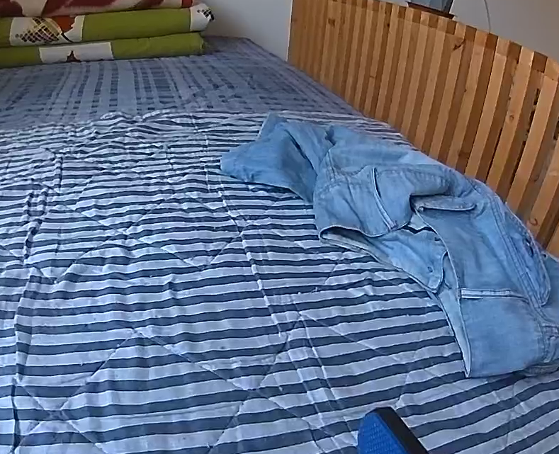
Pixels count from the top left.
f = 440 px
Operator: So how far away from us is point x=241, y=7 in this picture (cm)?
Robot: about 167.7 centimeters
Operator: Does point x=421, y=319 or point x=168, y=8 sit farther from the camera?
Robot: point x=168, y=8
Operator: Who is nearer to the camera, point x=409, y=96 or point x=76, y=406?
Robot: point x=76, y=406
Operator: Is distance camera to point x=111, y=161 smaller than 30 centimeters? (Y/N)
Robot: N
Operator: In this picture, how far from the camera is point x=439, y=112 (cm)?
Robot: about 74.8 centimeters
Operator: What's the as-the-crow-flies distance from point x=409, y=96 to point x=439, y=112 (cm)?
Robot: about 10.1 centimeters
